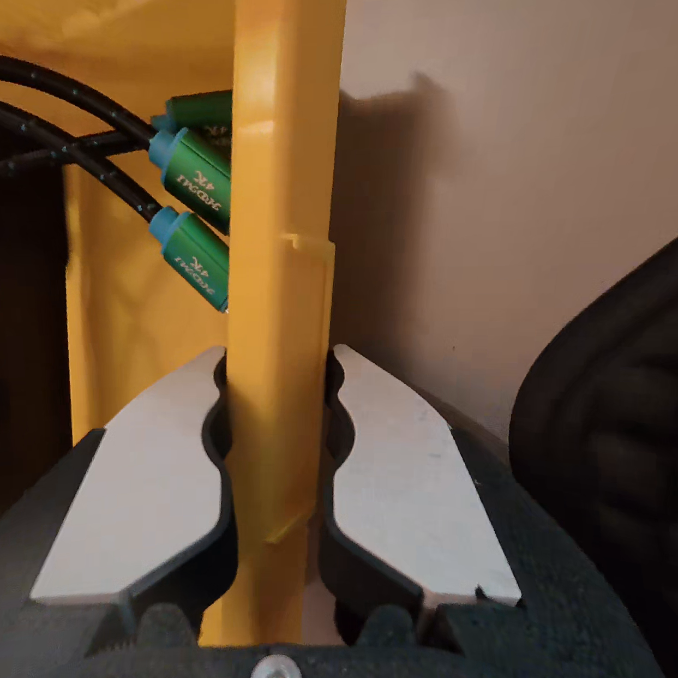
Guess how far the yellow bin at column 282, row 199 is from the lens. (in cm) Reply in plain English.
Measured from the camera, the yellow bin at column 282, row 199 is 10.1 centimeters away.
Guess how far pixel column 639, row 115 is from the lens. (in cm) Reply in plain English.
Measured from the camera, pixel column 639, row 115 is 11.8 centimeters away.
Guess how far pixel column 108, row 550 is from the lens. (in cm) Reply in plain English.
Measured from the camera, pixel column 108, row 550 is 6.1 centimeters away.
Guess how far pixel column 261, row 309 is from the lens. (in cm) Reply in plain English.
Measured from the camera, pixel column 261, row 309 is 10.3 centimeters away.
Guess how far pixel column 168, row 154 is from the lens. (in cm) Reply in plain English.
Measured from the camera, pixel column 168, row 154 is 12.7 centimeters away.
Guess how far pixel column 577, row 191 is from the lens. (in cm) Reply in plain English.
Measured from the camera, pixel column 577, row 191 is 12.3 centimeters away.
